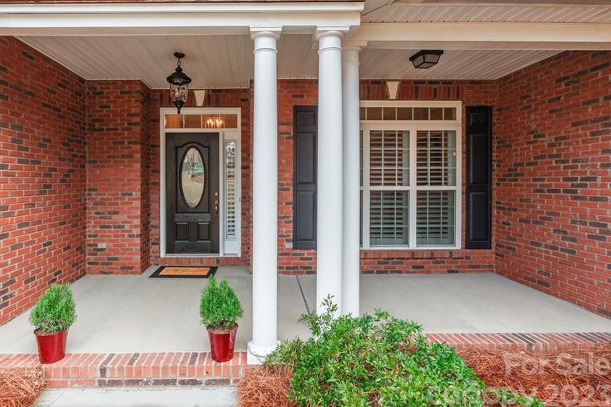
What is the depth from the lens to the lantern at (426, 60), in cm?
362.0
